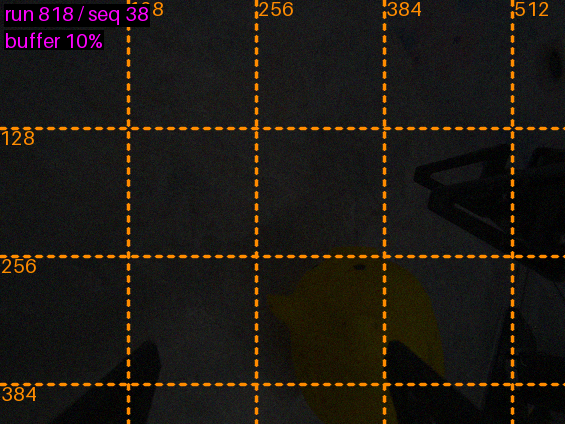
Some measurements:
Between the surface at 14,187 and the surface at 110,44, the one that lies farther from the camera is the surface at 110,44.
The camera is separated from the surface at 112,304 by 6 inches.
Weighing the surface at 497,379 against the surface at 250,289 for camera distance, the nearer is the surface at 250,289.
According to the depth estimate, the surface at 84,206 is 6 inches from the camera.
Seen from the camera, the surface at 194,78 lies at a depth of 9 inches.
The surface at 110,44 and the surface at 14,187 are 5 inches apart.
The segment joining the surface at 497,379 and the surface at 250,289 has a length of 15 inches.
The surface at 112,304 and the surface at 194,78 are 7 inches apart.
